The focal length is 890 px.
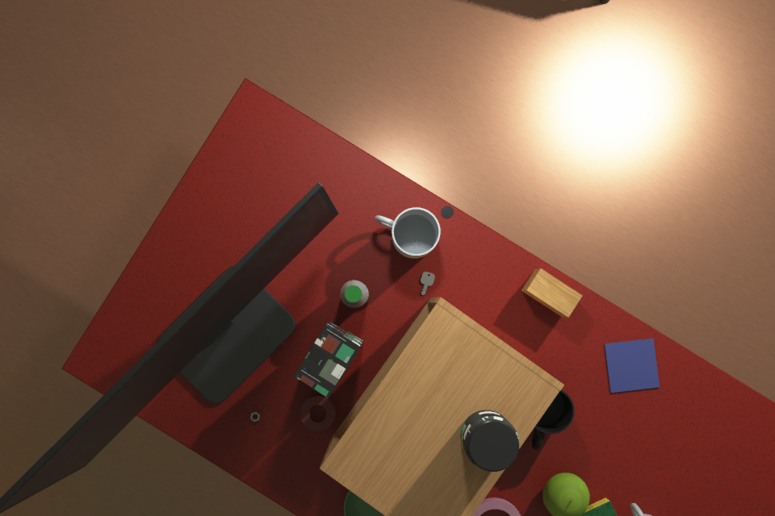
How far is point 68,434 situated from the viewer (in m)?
1.131

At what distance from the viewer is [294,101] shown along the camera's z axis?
2.304 meters

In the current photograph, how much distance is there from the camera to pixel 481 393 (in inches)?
52.48

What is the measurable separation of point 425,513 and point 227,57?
4.641ft

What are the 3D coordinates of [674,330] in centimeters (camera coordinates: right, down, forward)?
(73.3, 18.6, 227.6)

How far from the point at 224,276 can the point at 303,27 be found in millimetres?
1328

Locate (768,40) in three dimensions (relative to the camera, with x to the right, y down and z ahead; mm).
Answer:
(988, -564, 2311)

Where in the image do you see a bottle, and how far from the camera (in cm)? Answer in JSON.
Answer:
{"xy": [354, 293], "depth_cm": 154.5}

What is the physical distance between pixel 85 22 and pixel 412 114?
2.897ft

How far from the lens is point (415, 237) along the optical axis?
165.8 centimetres

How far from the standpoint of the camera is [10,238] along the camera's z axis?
2288 mm

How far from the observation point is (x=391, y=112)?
2.302 meters

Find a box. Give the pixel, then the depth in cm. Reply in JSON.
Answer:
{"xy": [328, 359], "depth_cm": 147.9}

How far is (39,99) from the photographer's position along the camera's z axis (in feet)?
7.560

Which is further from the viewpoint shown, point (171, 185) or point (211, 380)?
point (171, 185)

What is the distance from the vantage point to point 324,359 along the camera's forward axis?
147.9 centimetres

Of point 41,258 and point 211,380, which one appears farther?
point 41,258

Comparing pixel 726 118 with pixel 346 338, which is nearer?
pixel 346 338

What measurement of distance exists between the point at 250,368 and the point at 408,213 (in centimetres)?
40.6
